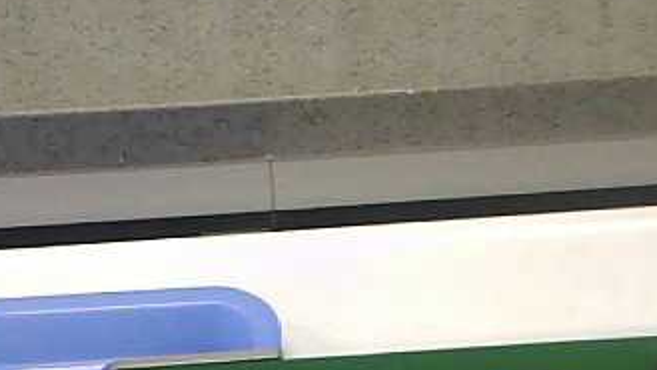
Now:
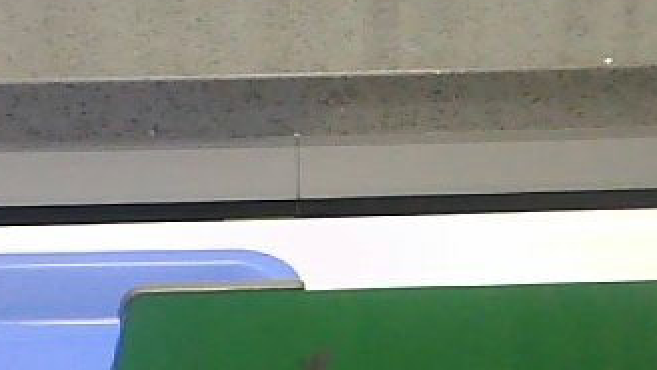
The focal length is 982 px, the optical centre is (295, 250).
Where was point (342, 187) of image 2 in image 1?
[317, 199]
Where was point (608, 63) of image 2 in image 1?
[583, 75]
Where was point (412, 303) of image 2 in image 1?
out of view
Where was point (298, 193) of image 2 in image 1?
[273, 205]
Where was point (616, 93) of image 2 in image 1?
[591, 103]
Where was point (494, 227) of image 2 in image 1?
[470, 234]
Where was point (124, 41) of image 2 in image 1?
[88, 58]
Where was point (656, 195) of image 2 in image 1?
[631, 193]
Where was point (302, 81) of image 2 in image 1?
[273, 104]
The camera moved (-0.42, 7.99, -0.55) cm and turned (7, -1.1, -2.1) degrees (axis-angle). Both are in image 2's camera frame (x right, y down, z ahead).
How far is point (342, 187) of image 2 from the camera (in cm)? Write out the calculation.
Match in image 1: (317, 199)
Lens distortion: small
Without the rotation = (317, 199) rotated by (-7, 1.1, 2.1) degrees = (336, 320)
Disparity in y = 320 − 187 = 133 px
Pixels from centre = 320 − 250 = 70 px
Depth = (focal length × move down − pixels from centre × move ahead) ÷ disparity = (982 × 7.99 − 70 × (-0.55)) ÷ 133 = (7846.18 − (-38.5)) ÷ 133 = 7884.68 ÷ 133 = 59.3 cm
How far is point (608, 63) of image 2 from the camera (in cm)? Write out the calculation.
Match in image 1: (583, 75)
Lens distortion: small
Without the rotation = (583, 75) rotated by (-7, 1.1, 2.1) degrees = (604, 207)
Disparity in y = 207 − 63 = 144 px
Pixels from centre = 207 − 250 = -43 px
Depth = (focal length × move down − pixels from centre × move ahead) ÷ disparity = (982 × 7.99 − (-43) × (-0.55)) ÷ 144 = (7846.18 − 23.65) ÷ 144 = 7822.53 ÷ 144 = 54.3 cm
